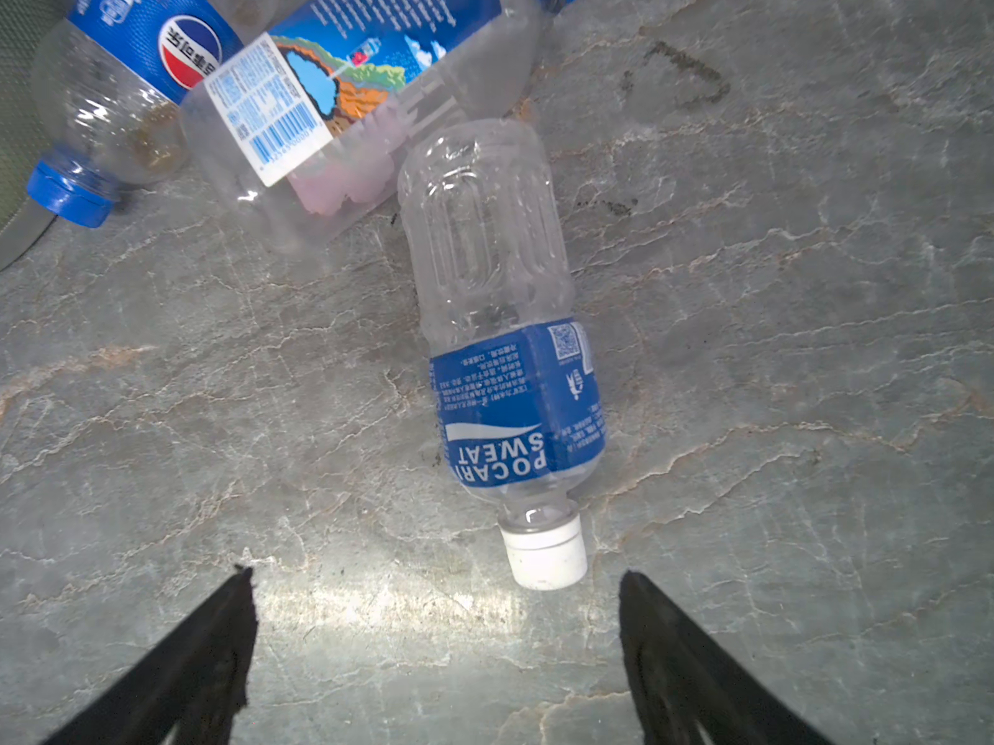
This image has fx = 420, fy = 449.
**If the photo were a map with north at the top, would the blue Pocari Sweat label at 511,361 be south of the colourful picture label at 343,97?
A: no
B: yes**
B

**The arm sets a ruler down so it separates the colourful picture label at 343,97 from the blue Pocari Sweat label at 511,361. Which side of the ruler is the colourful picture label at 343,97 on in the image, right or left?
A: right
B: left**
B

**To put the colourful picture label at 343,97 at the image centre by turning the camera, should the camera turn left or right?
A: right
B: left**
B

